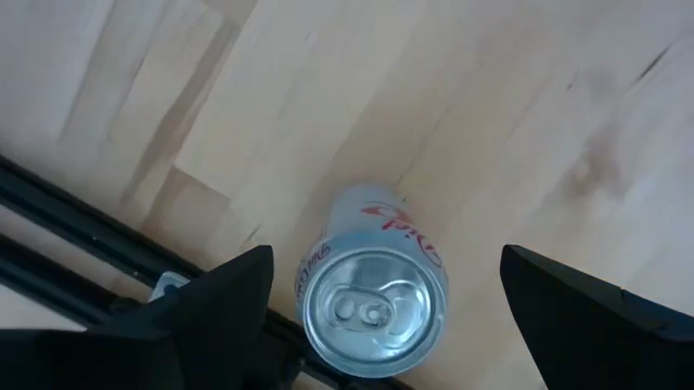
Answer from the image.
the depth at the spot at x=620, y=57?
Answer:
23.5 centimetres
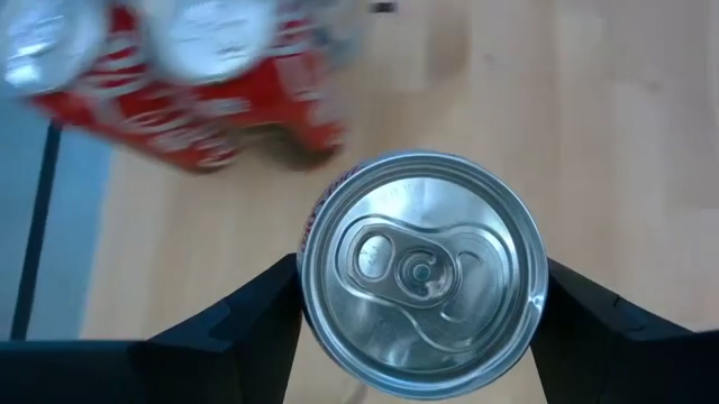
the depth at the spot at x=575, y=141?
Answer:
36.8 centimetres
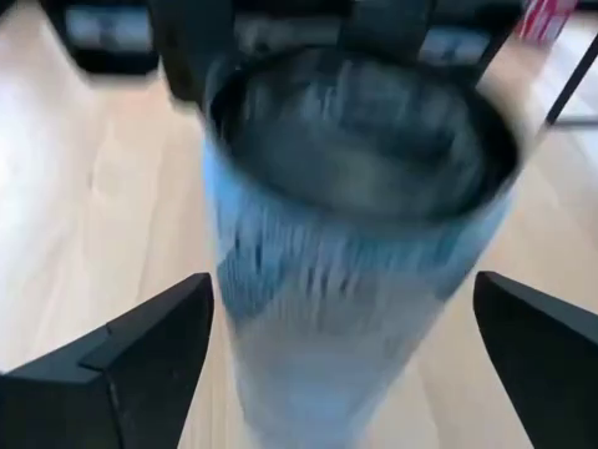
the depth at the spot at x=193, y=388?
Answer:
9.2 centimetres
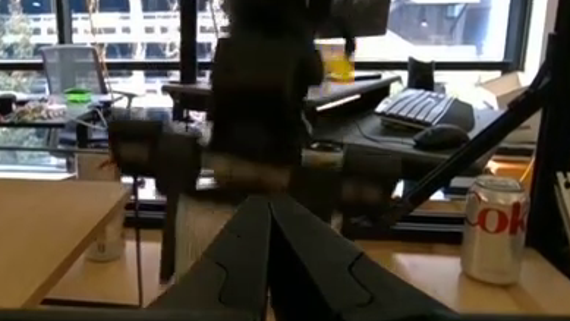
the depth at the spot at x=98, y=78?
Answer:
288.5 centimetres
